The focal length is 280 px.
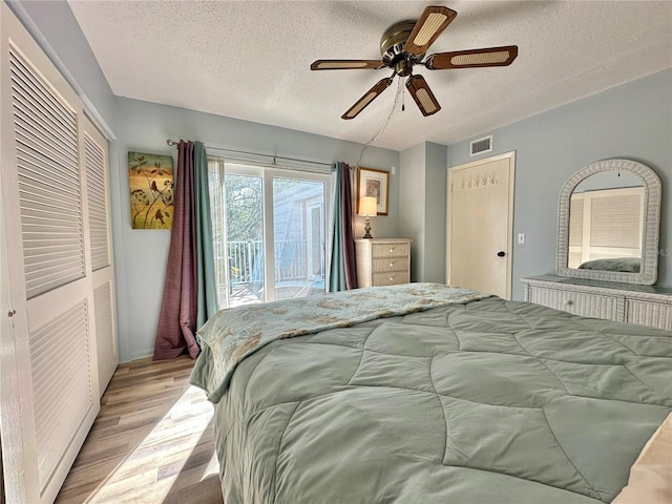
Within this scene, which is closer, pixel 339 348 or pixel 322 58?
pixel 339 348

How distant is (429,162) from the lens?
3662 millimetres

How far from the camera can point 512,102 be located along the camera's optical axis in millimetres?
2604

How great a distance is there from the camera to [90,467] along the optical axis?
141 centimetres

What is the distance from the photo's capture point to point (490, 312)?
1.43 m

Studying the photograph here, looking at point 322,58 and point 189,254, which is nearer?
point 322,58

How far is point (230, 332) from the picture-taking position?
1261 millimetres

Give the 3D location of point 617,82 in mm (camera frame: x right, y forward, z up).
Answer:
(2307, 2279, 1387)

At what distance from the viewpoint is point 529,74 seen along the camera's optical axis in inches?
85.0

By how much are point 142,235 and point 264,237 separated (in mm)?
1151

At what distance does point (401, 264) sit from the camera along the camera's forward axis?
358 centimetres

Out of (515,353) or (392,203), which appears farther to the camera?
(392,203)

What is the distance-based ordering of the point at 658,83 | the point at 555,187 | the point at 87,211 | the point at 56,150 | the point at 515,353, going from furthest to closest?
the point at 555,187 > the point at 658,83 > the point at 87,211 > the point at 56,150 > the point at 515,353

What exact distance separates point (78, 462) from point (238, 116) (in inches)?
114

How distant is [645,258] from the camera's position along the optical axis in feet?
7.25

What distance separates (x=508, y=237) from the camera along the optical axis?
3119 mm

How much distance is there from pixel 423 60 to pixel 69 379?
2.70 meters

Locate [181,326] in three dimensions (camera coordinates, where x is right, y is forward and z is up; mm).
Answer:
(-1486, 2674, -710)

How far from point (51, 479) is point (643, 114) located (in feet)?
14.2

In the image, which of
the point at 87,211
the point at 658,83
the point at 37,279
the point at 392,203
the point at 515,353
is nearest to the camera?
the point at 515,353

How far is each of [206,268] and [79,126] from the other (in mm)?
1442

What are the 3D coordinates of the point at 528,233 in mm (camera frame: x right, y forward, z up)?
(2036, 2943, 194)

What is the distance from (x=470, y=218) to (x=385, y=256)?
1184 mm
